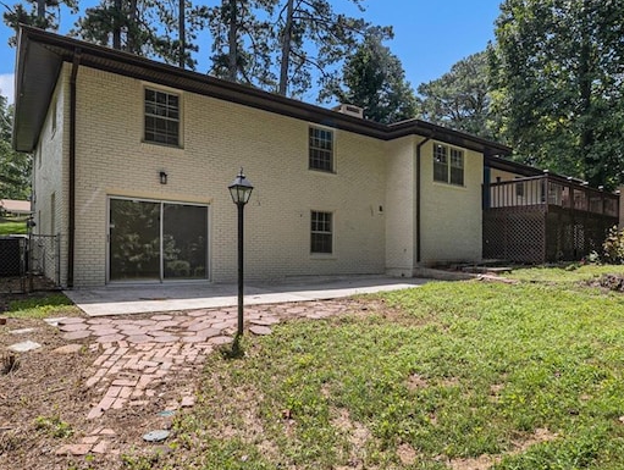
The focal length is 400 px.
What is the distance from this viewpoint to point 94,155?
8313 millimetres

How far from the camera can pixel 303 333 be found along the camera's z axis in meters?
5.05

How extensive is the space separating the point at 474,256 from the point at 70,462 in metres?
13.8

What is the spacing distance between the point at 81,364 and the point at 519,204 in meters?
14.7

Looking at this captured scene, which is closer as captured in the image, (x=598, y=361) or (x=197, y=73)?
(x=598, y=361)

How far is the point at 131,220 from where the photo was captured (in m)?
8.83

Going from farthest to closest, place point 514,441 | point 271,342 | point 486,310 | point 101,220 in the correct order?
point 101,220 > point 486,310 > point 271,342 > point 514,441

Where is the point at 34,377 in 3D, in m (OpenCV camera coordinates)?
(-2.51, 1.29, 3.74)

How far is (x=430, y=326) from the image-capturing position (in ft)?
17.7

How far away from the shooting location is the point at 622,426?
9.82 feet

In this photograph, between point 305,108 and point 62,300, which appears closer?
point 62,300

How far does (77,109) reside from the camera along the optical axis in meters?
8.11

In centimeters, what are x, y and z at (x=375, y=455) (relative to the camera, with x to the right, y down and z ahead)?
(43, 150, 278)

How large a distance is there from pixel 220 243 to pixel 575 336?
7519mm

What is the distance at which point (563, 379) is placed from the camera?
146 inches

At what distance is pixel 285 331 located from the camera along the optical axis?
203 inches

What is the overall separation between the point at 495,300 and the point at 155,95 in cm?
828

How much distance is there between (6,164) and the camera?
34657 mm

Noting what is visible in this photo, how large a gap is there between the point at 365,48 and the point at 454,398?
24365 millimetres

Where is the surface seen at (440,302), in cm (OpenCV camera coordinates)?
(219, 114, 684)

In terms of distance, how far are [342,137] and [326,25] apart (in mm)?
15013

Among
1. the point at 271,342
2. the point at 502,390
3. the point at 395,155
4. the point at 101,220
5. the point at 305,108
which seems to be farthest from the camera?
the point at 395,155

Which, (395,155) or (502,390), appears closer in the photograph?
(502,390)
